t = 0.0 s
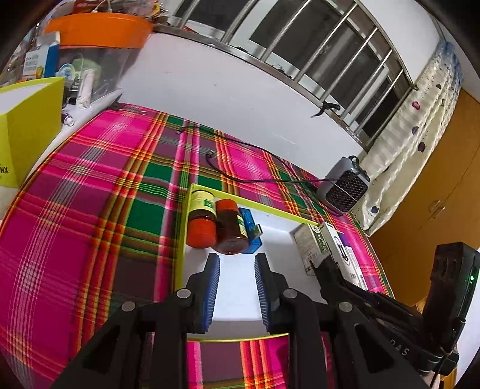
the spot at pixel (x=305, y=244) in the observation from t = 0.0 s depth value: 0.245 m.
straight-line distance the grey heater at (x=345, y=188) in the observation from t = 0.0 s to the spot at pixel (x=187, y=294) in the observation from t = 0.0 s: 0.430 m.
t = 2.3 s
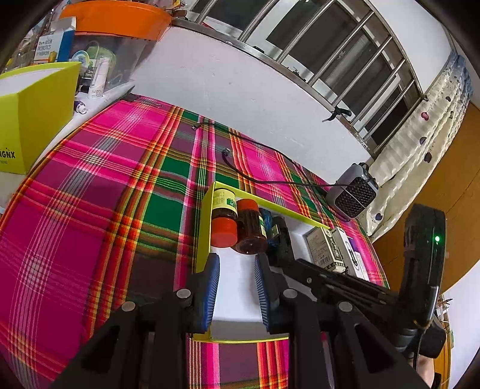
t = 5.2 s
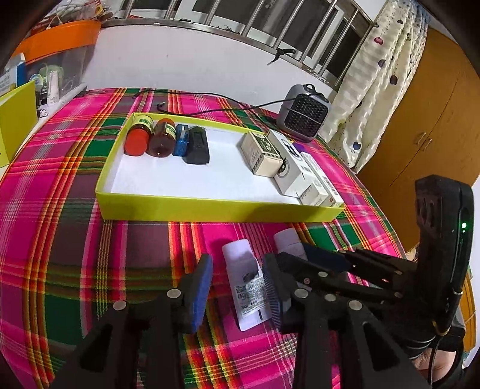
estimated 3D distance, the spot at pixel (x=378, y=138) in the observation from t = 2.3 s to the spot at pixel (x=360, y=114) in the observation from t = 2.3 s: 0.268 m.
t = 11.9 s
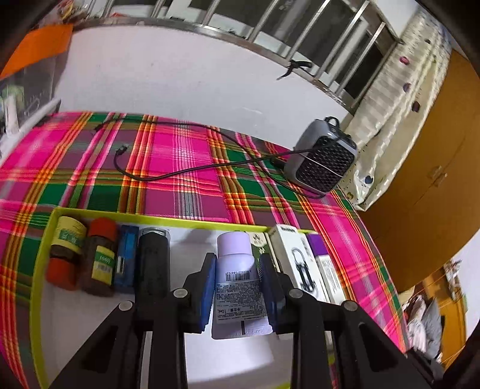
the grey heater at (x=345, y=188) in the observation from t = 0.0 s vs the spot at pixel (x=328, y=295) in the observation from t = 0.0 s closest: The spot at pixel (x=328, y=295) in the observation from t = 0.0 s.
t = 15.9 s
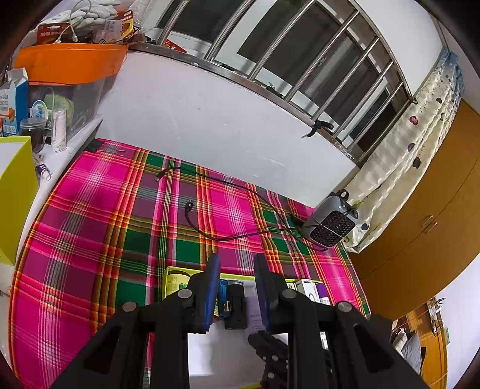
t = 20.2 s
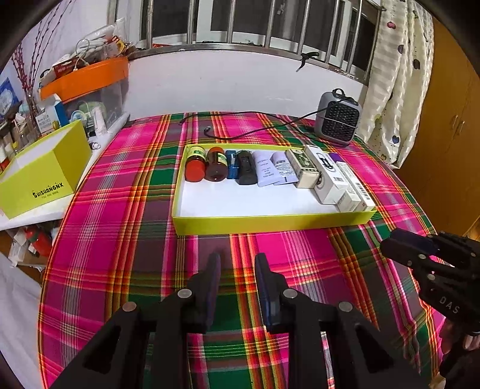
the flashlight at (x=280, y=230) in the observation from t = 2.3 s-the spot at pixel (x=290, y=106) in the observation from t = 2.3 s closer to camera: The flashlight at (x=280, y=230) in the observation from t = 2.3 s.
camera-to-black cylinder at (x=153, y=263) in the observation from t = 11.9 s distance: 0.123 m.
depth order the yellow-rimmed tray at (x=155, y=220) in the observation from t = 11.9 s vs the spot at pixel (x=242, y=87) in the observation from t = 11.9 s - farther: The spot at pixel (x=242, y=87) in the observation from t = 11.9 s.
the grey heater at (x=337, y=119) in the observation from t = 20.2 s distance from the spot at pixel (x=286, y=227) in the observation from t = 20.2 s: 0.349 m.
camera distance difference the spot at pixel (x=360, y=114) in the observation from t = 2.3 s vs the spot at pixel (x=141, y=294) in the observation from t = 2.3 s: 0.462 m.
